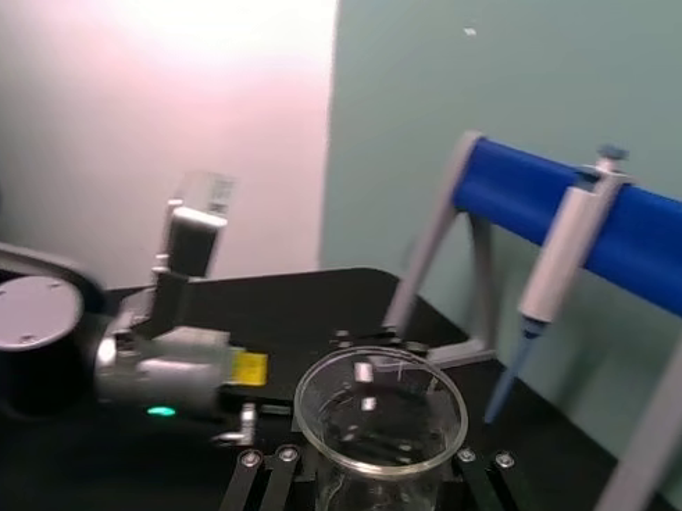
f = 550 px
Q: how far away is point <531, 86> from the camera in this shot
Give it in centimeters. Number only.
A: 58.1
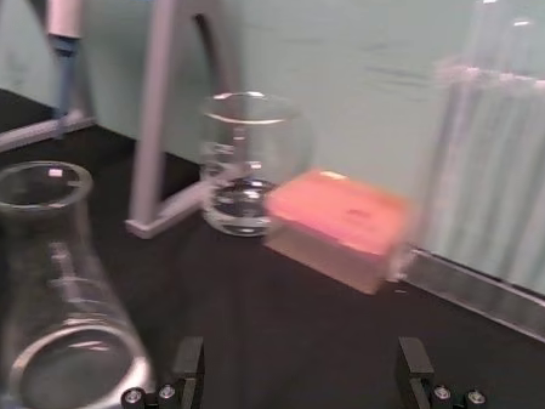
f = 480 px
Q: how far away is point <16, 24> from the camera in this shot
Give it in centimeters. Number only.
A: 73.2
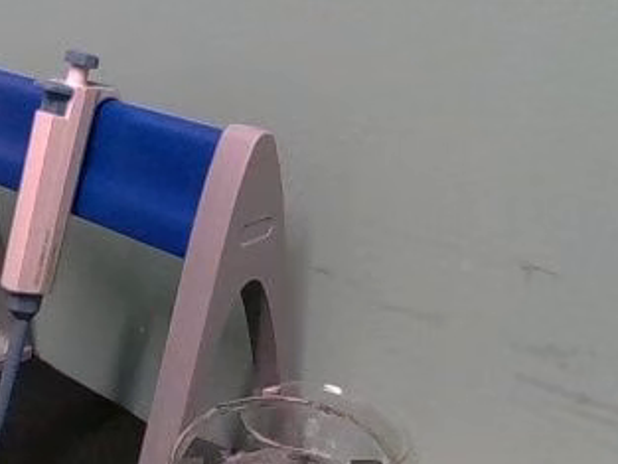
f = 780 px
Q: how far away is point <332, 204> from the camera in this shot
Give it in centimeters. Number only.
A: 46.7
